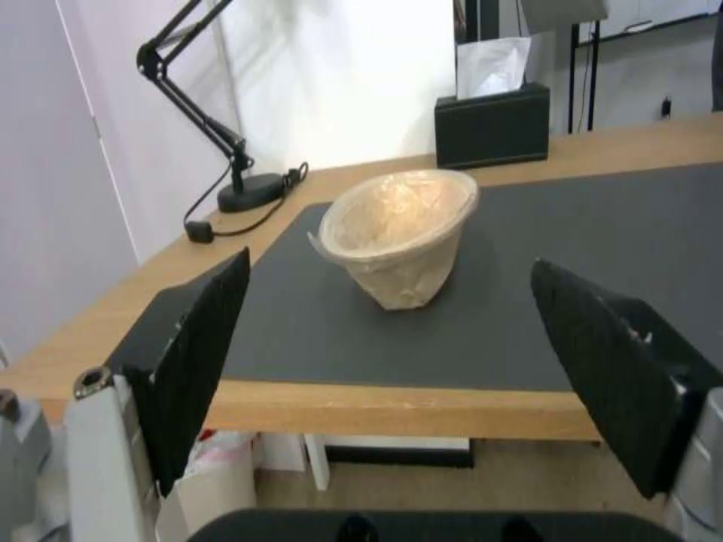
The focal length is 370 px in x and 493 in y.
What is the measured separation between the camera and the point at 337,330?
14.00 inches

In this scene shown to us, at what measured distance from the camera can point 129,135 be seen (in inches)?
38.45

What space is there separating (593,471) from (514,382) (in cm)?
104.0

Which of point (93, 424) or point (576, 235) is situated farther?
point (576, 235)

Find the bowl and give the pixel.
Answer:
(399, 233)

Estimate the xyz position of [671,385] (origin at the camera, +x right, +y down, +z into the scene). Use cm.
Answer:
(6.1, 1.7, 7.1)

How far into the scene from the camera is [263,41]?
849 millimetres

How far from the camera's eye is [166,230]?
1.048m

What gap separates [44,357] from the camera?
16.36 inches

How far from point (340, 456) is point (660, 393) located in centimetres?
126.0

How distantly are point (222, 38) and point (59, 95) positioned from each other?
0.423 metres

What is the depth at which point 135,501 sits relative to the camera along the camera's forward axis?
6.0cm

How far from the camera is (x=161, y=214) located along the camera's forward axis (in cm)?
103.6

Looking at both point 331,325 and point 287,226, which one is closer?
point 331,325

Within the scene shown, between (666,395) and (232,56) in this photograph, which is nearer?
(666,395)

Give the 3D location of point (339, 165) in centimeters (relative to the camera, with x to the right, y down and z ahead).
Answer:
(-5.3, -19.6, 89.2)

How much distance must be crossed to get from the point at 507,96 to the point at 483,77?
0.064 meters

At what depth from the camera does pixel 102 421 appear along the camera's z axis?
6.8cm
